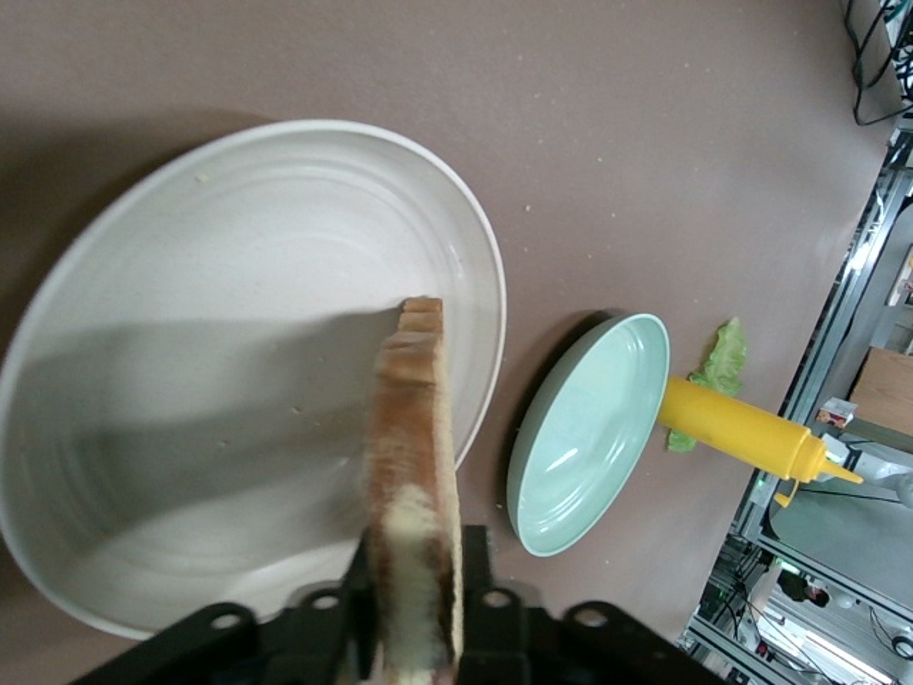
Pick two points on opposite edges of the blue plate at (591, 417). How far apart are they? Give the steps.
Physical size ≈ 19.5 cm
Edge pixels: (530, 551), (637, 314)
Apparent size = √((637 − 530)² + (551 − 314)²) = 260 px
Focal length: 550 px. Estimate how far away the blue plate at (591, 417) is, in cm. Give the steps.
Distance = focal length × physical size ÷ apparent size = 550 × 19.5 ÷ 260 = 41.2 cm
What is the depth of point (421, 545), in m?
0.123
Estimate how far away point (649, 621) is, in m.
1.000
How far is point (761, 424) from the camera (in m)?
0.487
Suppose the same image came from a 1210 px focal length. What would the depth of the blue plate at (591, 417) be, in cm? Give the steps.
Distance = focal length × physical size ÷ apparent size = 1210 × 19.5 ÷ 260 = 90.8 cm
